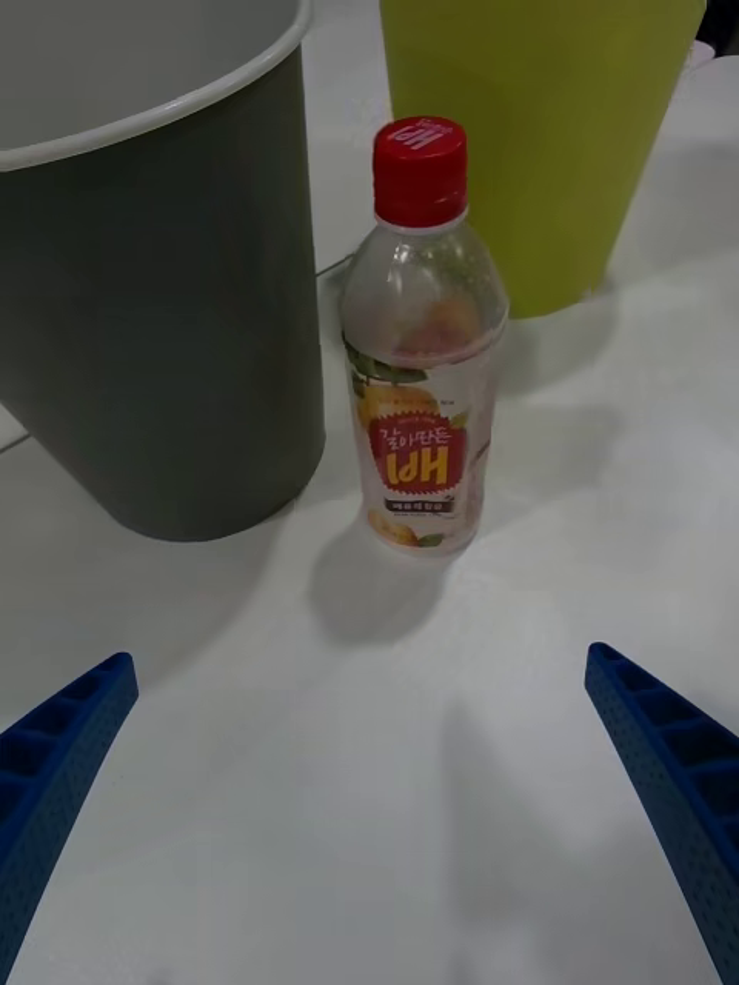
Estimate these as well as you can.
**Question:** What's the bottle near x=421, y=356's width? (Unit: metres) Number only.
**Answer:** 0.06

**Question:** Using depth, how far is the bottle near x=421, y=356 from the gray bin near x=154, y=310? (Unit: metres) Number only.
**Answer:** 0.10

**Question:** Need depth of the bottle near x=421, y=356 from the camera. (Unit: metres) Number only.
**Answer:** 0.22

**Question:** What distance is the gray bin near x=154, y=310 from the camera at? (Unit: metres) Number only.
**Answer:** 0.22

